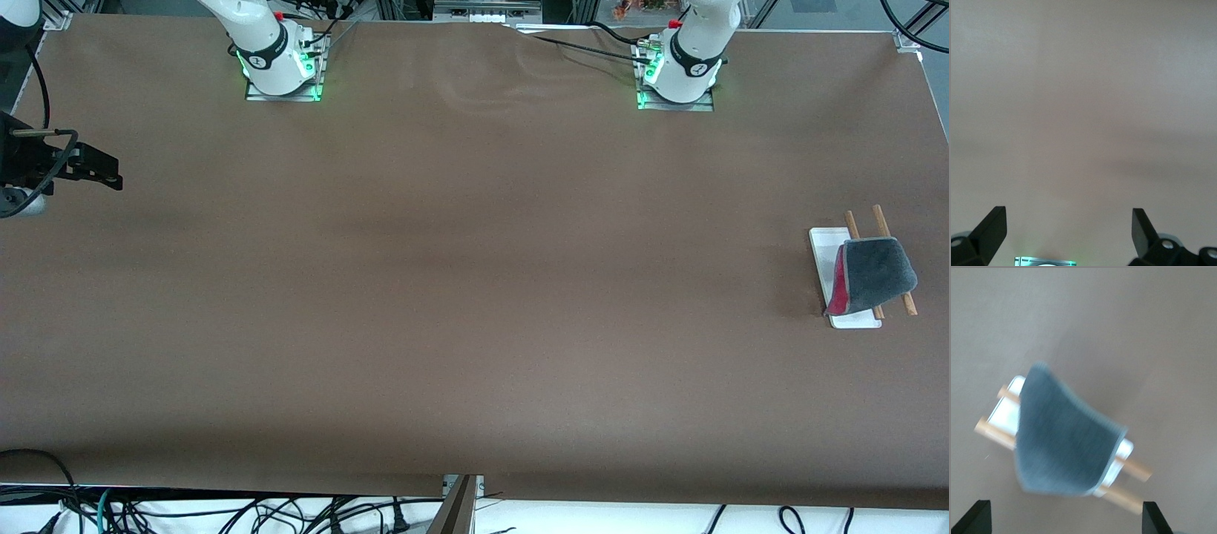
- TCP delta to the towel near column 1063, row 446: left: 15 millimeters, up: 7 millimeters and forward: 135 millimeters
